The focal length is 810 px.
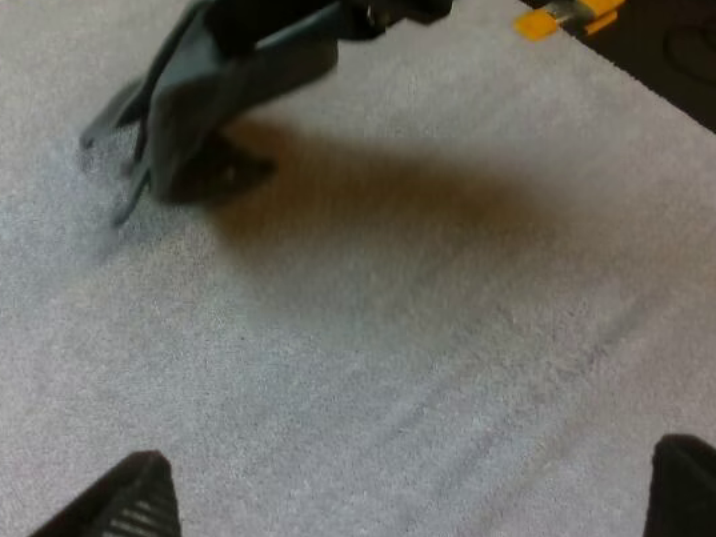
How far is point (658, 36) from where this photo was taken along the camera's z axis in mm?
992

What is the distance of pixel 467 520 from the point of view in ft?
1.46

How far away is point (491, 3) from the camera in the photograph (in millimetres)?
711

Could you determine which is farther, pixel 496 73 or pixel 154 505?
pixel 496 73

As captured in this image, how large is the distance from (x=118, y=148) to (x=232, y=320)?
15.4 cm

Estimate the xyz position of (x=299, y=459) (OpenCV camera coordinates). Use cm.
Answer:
(-3.3, 10.7, 45.3)

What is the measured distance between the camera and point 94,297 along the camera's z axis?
49.3cm

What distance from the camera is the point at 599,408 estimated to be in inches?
19.62

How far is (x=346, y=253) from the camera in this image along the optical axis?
53.8 cm

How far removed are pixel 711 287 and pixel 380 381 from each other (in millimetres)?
253

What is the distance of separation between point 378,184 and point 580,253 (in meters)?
0.15

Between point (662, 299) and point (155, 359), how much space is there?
338 mm

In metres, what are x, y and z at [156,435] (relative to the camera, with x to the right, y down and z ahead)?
(-0.111, 0.092, 0.449)

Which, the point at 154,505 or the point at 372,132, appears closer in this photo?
the point at 154,505

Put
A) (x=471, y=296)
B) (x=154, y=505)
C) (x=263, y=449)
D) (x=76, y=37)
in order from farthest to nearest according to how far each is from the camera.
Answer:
1. (x=76, y=37)
2. (x=471, y=296)
3. (x=263, y=449)
4. (x=154, y=505)

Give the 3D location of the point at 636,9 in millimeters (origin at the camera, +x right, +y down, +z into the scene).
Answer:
(345, -320, 1017)

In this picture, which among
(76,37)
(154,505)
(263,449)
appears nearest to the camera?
(154,505)

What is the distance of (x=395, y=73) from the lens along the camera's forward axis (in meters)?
0.64

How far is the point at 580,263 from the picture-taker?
1.845 feet

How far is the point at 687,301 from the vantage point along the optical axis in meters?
0.56

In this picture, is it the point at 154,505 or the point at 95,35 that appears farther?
the point at 95,35

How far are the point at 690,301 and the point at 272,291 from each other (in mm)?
286

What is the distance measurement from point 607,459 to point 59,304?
338mm
